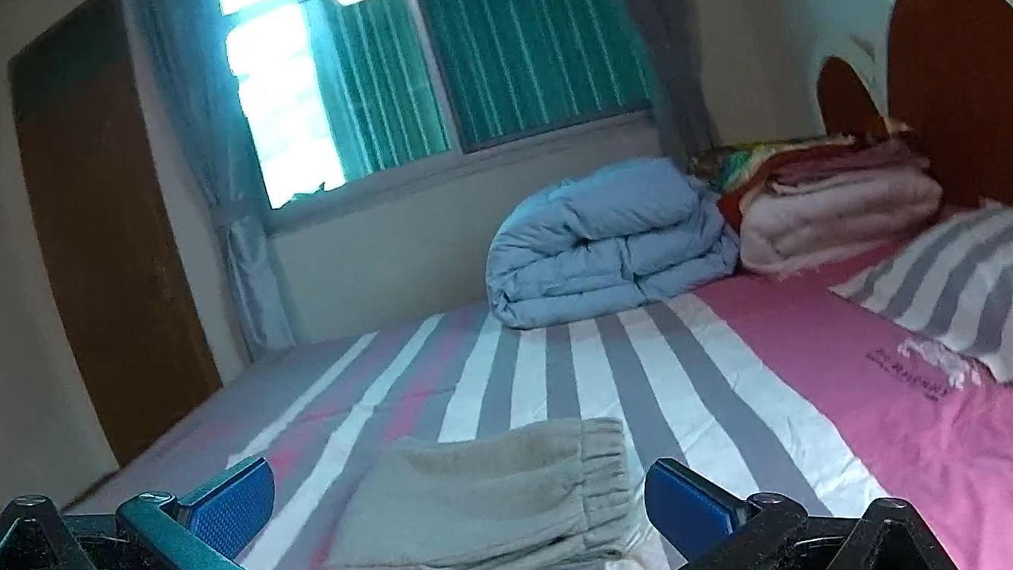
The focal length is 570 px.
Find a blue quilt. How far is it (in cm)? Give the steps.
Pixel: (632, 235)
Edge pixels: (486, 274), (718, 210)
Apparent span = sqrt((718 - 486)^2 + (274 - 210)^2) = 241 px
Actual span ≈ 53.6 cm
Depth = focal length * actual span / apparent span = 570 * 53.6 / 241 = 126.8 cm
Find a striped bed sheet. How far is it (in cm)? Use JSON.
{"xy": [717, 378], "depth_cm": 72.9}
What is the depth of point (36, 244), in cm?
240.5
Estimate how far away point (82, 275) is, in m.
2.382
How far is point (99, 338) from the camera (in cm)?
245.7
